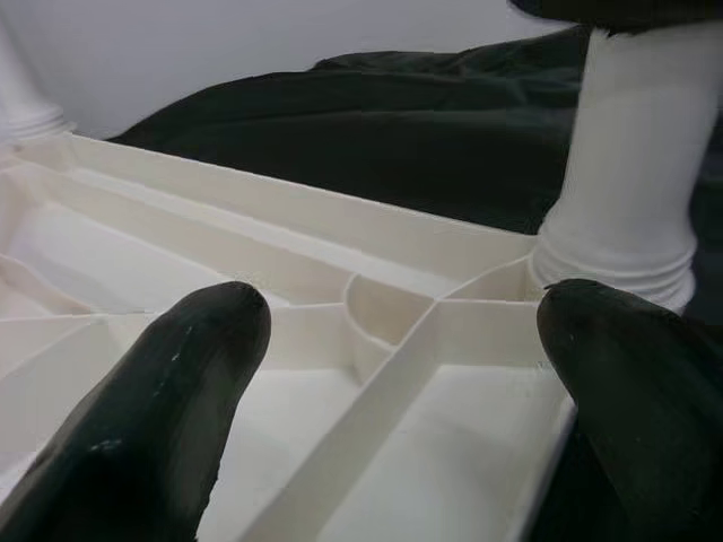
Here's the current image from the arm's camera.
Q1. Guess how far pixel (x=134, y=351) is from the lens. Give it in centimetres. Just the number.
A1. 6.8

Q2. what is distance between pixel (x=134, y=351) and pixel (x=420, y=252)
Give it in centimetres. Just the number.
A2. 16.0

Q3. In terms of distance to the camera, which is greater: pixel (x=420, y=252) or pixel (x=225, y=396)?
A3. pixel (x=420, y=252)

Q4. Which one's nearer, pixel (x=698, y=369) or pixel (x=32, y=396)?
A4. pixel (x=698, y=369)

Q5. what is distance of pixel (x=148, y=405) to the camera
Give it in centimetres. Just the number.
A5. 5.8

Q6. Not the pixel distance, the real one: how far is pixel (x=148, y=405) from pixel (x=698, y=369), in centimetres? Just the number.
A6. 7.5

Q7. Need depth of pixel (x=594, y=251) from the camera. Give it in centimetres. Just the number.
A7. 16.4

